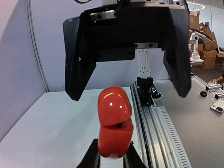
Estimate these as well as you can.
The picture puts the red charging case @ x=114, y=122 at a depth of 6.7 centimetres.
The spot at pixel x=120, y=109 sits 6.8 centimetres from the camera.
Looking at the spot at pixel x=175, y=135 and the spot at pixel x=32, y=30, what sits nearer the lens is the spot at pixel x=175, y=135.
The actual distance between the spot at pixel x=150, y=87 and the red charging case @ x=114, y=122 is close to 61.7 centimetres.
The spot at pixel x=92, y=111 and the spot at pixel x=178, y=118 sit about 43.5 centimetres from each other.
In terms of distance to the camera, between the spot at pixel x=150, y=87 and the spot at pixel x=178, y=118 the larger belongs to the spot at pixel x=150, y=87.
The distance from the camera to the spot at pixel x=51, y=49 is 81.9 centimetres.
